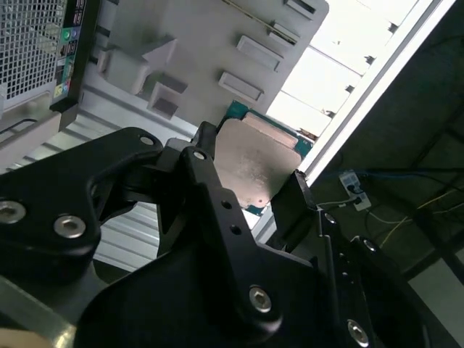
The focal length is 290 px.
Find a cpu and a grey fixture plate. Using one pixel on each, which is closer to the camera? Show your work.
Cpu: pixel (258, 164), depth ≈ 14.3 cm
Grey fixture plate: pixel (217, 43), depth ≈ 34.5 cm
Compare the depths: 14.3 < 34.5
Closer to the camera: cpu
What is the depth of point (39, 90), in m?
0.310
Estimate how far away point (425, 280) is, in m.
1.620
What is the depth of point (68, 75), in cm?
35.1
